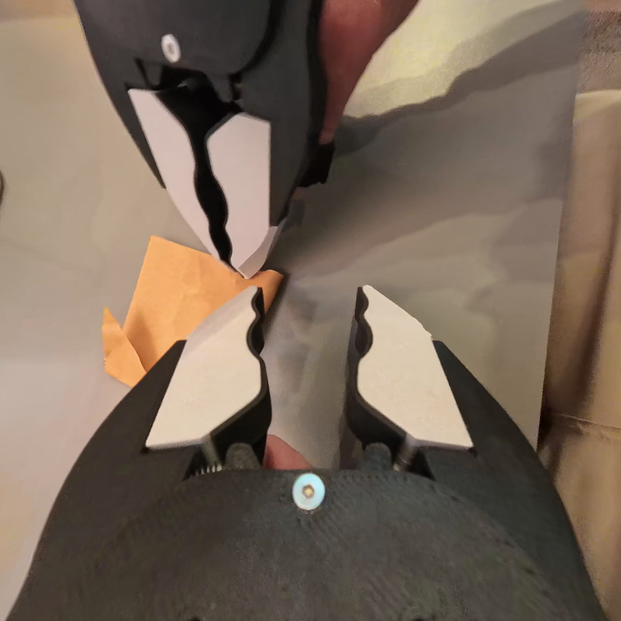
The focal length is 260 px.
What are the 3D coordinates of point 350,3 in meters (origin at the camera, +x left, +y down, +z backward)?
(-0.012, -0.095, -0.081)

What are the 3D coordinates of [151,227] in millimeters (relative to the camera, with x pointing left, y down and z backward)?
(116, -60, -191)

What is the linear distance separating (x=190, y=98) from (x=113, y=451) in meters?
0.126

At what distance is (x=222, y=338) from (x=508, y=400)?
0.143 metres

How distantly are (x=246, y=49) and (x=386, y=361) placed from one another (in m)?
0.099

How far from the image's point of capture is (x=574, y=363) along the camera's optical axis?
158 mm

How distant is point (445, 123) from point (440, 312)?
11.5cm

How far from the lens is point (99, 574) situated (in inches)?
1.56

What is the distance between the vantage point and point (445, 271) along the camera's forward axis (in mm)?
147

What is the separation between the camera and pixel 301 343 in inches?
6.24

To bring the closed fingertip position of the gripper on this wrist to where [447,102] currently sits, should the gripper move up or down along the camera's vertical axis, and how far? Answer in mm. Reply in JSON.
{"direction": "up", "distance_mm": 116}

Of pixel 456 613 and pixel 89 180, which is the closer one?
pixel 456 613

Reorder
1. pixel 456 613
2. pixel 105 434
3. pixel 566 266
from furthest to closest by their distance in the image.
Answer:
pixel 566 266
pixel 105 434
pixel 456 613

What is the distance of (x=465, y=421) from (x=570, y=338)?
0.154 meters

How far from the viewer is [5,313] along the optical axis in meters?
0.208

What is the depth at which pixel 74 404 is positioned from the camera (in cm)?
18.6

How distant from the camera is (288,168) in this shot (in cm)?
9.6

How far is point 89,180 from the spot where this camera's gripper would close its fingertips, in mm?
210

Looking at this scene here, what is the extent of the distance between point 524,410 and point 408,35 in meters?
0.235

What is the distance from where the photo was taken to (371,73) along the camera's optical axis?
0.170m

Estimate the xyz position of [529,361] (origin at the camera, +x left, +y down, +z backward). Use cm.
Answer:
(-11.2, 2.6, -13.3)

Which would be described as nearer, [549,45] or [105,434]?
[105,434]

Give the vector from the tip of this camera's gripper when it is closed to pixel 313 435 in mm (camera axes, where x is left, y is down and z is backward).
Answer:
(-1, 83, -8)

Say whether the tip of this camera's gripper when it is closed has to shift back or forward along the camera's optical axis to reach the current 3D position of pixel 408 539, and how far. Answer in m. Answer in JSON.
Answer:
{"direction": "back", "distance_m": 0.100}

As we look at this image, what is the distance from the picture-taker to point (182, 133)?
0.340ft

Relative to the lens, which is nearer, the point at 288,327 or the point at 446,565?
the point at 446,565

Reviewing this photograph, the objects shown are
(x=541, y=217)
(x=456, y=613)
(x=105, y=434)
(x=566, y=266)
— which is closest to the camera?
(x=456, y=613)
